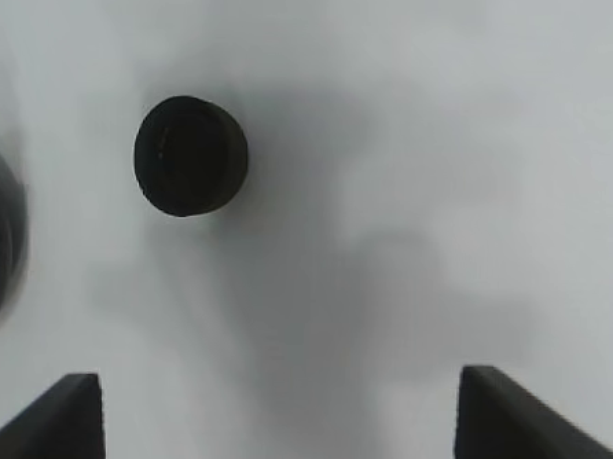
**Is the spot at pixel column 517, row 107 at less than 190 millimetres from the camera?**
No

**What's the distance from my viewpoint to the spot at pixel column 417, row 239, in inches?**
Approximately 11.0 inches

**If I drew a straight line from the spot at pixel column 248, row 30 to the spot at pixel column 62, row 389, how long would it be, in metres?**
Approximately 0.229 metres

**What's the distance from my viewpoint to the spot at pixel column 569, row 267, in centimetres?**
Approximately 25.6 centimetres

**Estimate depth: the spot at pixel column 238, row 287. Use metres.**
Approximately 0.312 metres

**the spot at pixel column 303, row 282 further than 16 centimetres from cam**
Yes

